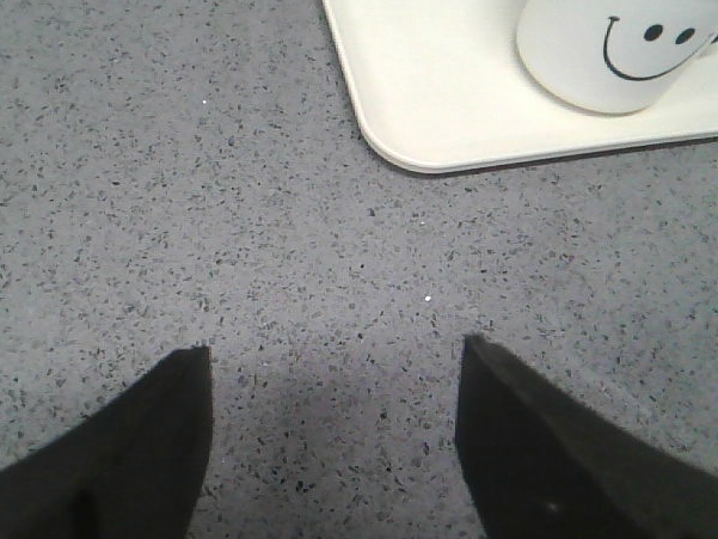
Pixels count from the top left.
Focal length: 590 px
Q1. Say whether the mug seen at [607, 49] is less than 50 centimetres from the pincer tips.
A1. yes

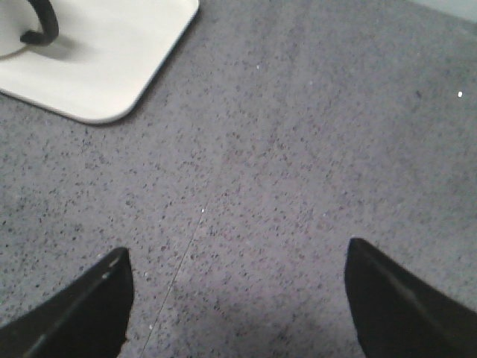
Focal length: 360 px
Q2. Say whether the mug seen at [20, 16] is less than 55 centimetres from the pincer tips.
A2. yes

